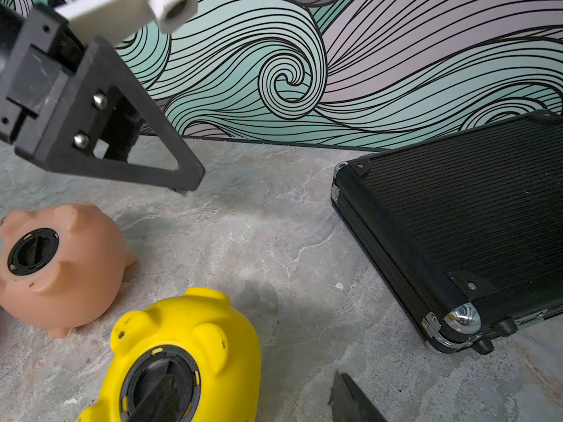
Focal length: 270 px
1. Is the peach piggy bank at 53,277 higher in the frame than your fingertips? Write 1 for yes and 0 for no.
1
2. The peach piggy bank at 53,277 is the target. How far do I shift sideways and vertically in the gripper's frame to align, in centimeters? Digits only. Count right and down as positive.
[-15.5, 3.7]
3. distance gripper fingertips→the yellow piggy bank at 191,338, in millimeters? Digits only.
78
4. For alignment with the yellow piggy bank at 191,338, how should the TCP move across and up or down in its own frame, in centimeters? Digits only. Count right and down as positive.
[-3.5, 3.9]
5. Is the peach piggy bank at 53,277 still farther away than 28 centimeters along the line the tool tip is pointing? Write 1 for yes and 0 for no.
0
